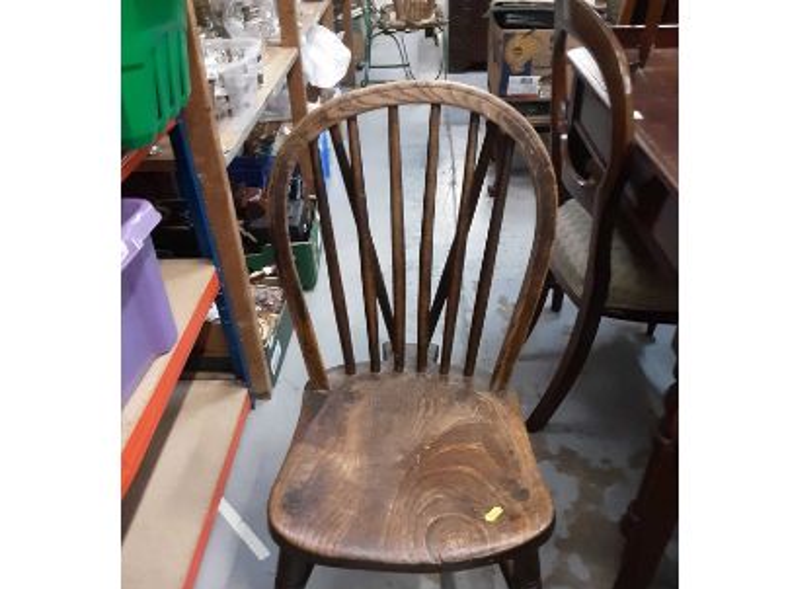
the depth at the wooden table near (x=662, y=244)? About 1.26 metres.
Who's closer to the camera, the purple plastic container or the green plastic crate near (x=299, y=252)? It's the purple plastic container.
